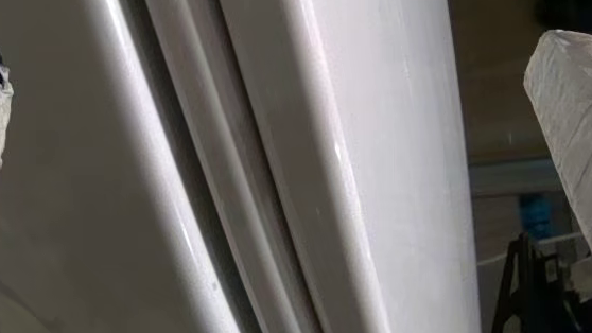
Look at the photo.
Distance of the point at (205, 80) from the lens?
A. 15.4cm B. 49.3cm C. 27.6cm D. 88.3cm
A.
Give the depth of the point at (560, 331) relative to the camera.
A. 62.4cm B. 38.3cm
A.
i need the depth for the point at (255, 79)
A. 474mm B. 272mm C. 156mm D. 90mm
C.
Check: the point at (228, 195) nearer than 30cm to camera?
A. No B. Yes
B.
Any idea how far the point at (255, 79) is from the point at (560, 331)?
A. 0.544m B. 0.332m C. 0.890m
A.
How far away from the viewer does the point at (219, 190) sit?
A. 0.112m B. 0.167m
B.
